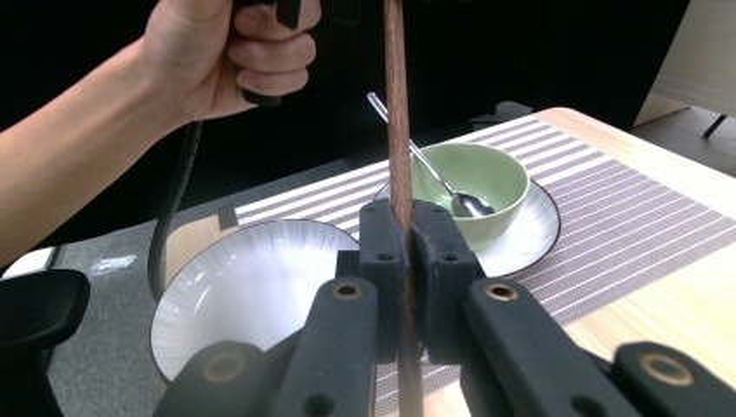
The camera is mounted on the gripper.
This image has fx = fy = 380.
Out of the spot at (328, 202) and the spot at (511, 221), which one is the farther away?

The spot at (328, 202)

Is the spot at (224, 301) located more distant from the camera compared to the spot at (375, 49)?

No

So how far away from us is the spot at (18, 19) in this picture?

85.3 centimetres

